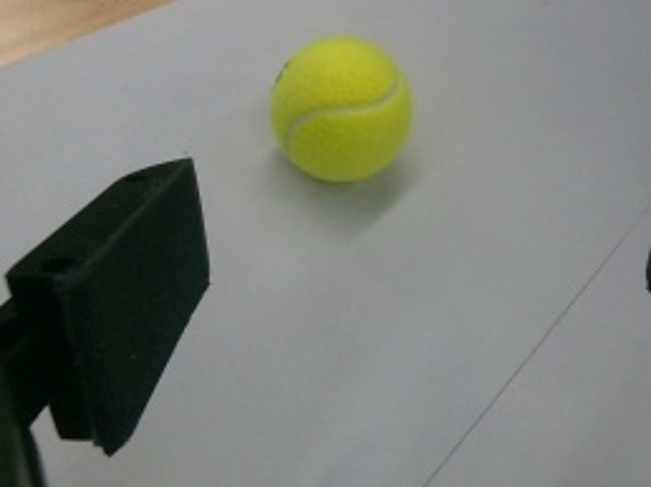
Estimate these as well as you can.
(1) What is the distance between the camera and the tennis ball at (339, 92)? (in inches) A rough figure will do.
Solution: It's 9 inches away.
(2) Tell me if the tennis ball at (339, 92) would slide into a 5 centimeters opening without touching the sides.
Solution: Nope
